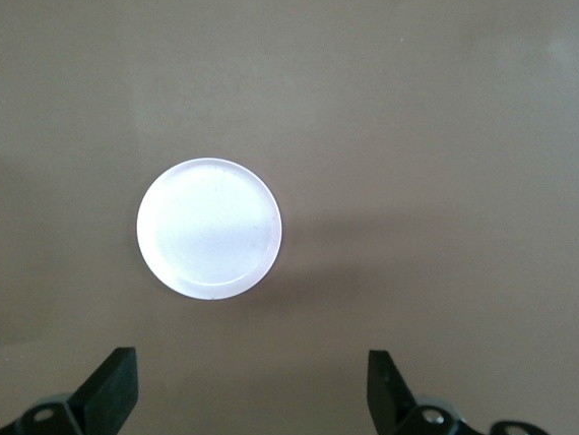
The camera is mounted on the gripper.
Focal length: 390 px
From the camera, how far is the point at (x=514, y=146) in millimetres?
The depth is 533 mm.

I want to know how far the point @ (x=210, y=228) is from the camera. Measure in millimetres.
Roughly 519 mm from the viewpoint.

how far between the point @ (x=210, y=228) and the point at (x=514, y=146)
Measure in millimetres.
Just about 423 mm.

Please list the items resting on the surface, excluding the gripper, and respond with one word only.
Disc

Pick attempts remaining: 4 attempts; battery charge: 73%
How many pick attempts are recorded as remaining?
4 attempts

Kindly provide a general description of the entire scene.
A round, white, plate-like object rests on a plain, brownish-grey surface. Two dark gripper fingers are partly visible along the bottom edge of the photo, and the surface is otherwise largely bare.

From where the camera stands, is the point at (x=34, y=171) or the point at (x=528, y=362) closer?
I'd say the point at (x=34, y=171).

